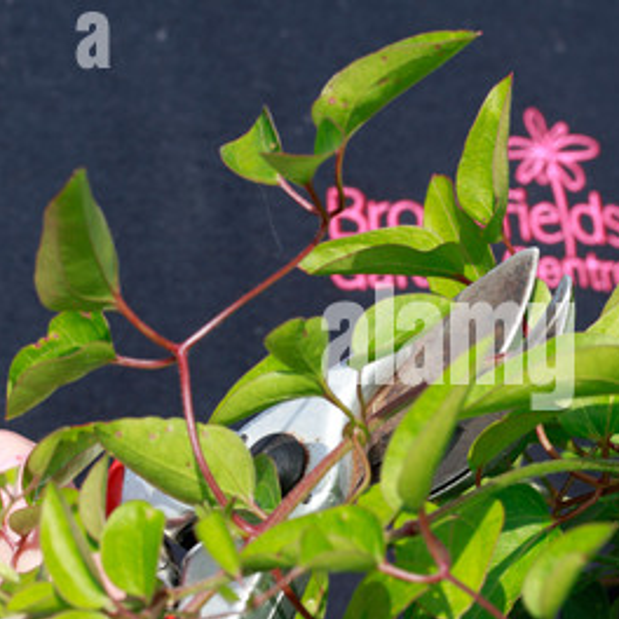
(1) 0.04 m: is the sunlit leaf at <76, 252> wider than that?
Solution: Nope
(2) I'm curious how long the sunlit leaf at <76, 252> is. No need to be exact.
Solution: I'd put the sunlit leaf at <76, 252> at 0.04 m.
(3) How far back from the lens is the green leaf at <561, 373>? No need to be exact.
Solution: Looks like 0.45 m.
